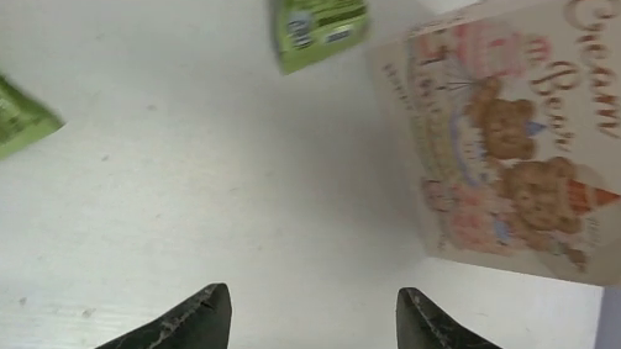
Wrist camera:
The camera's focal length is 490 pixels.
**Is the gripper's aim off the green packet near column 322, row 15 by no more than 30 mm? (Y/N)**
N

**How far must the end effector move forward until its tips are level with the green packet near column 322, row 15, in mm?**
Roughly 268 mm.

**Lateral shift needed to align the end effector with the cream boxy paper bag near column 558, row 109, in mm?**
Close to 152 mm right.

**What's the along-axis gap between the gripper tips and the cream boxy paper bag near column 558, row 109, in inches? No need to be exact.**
About 7 in along the axis.

